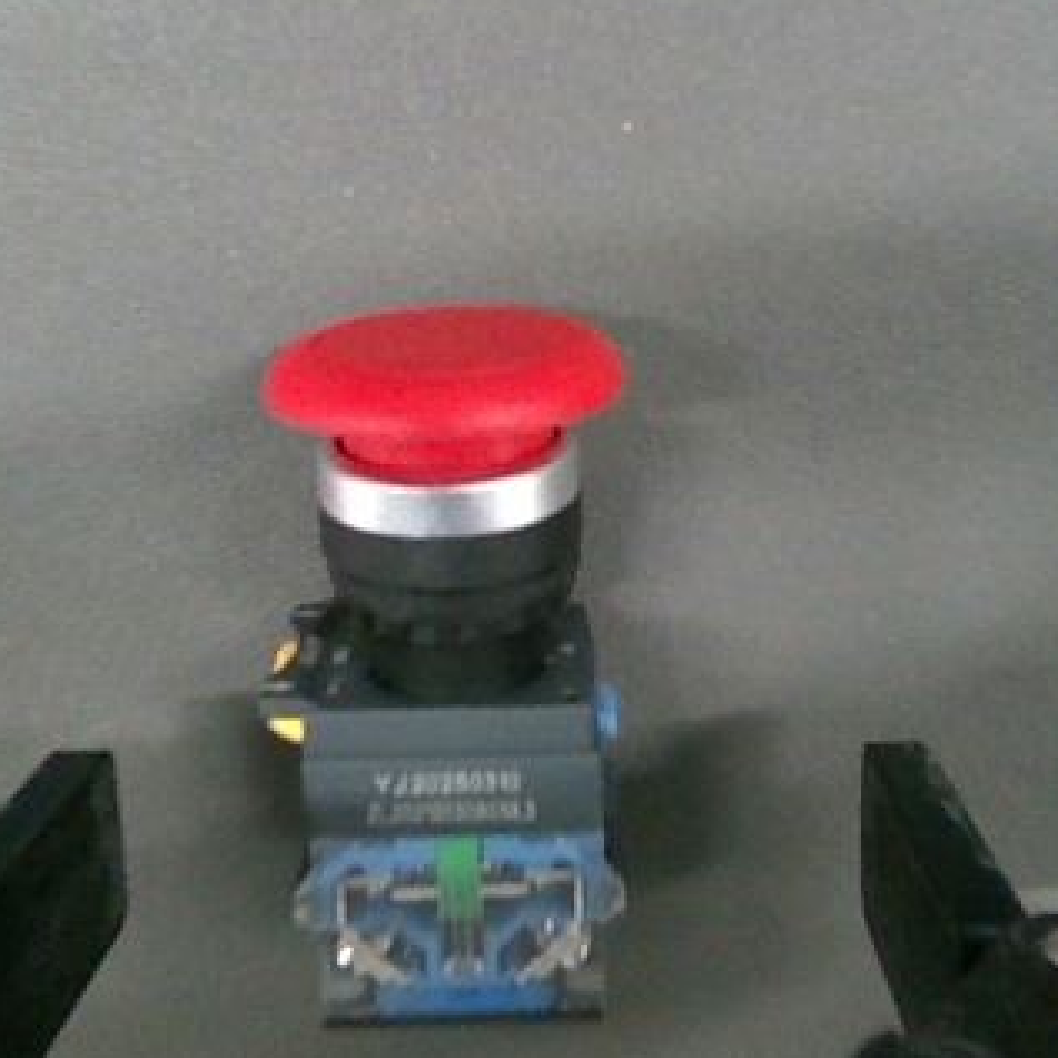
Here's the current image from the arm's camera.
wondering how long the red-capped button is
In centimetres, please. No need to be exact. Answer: 4
